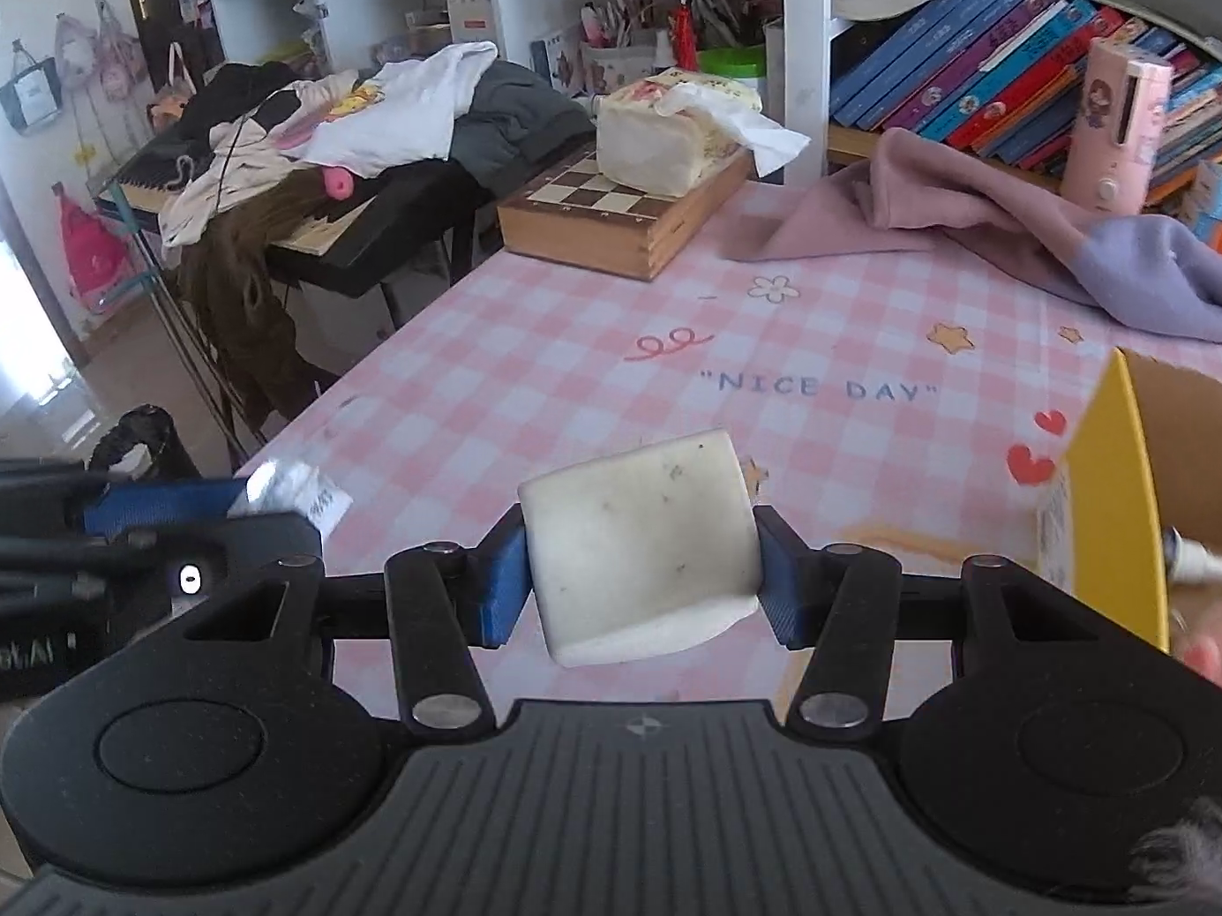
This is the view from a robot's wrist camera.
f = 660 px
Query: Out of the dirty white eraser block and the black stand, which one is the farther away?
Result: the black stand
Query: width of the dirty white eraser block (centimetres)?
Result: roughly 4.6 centimetres
Query: need distance the dirty white eraser block seen at (644, 558) to the wooden chess box seen at (618, 218)
(in centimetres)
Result: roughly 41.3 centimetres
Query: Tell me: the open yellow box seen at (1112, 527) or the wooden chess box seen at (618, 218), which is nearer the camera?
Result: the open yellow box
